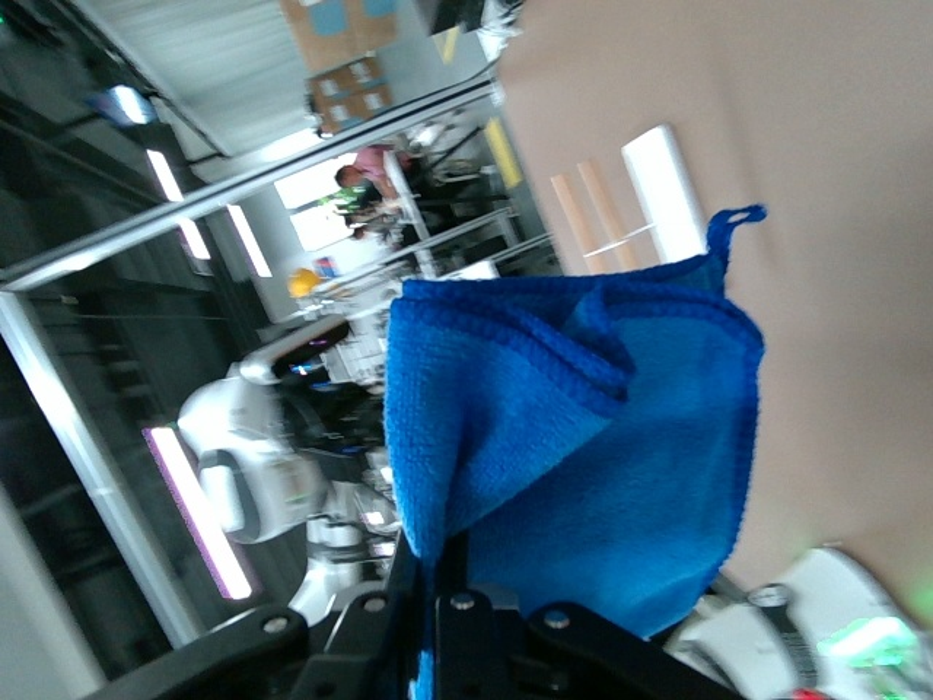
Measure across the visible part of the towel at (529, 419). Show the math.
Physical span ≈ 11.3 cm
Edge pixels: (385, 418), (757, 422)
Apparent span = √((757 − 385)² + (422 − 418)²) = 372 px
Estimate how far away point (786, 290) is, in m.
0.66
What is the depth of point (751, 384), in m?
0.17
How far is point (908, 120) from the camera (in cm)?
44.0
